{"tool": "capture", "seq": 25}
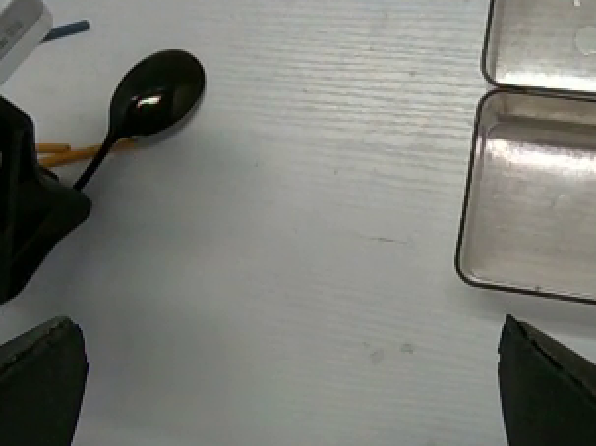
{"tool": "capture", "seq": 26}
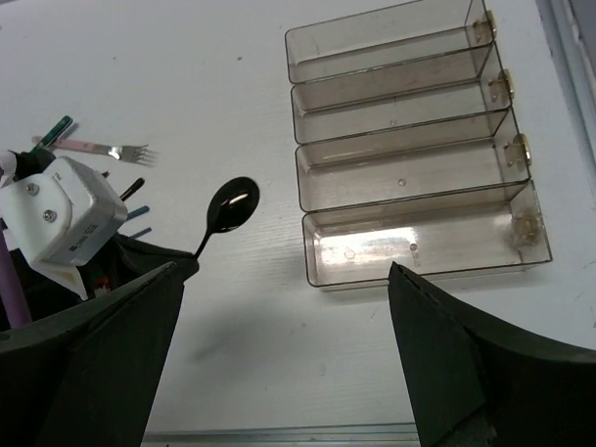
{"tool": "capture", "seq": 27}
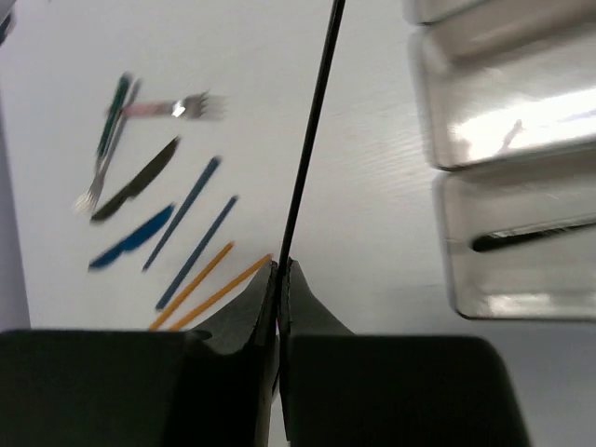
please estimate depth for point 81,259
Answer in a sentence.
It's 55.0 centimeters away.

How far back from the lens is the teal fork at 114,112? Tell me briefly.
Estimated at 45.0 centimeters.

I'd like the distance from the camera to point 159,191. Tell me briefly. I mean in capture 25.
Approximately 40.1 centimeters.

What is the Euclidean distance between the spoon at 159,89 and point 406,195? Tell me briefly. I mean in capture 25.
Around 13.6 centimeters.

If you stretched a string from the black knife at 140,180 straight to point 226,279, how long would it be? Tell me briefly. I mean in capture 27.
About 17.9 centimeters.

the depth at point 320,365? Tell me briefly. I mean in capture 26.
Depth: 41.8 centimeters.

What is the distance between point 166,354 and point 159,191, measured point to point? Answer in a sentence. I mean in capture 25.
I'd say 8.4 centimeters.

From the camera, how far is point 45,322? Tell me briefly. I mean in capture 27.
Around 64.2 centimeters.

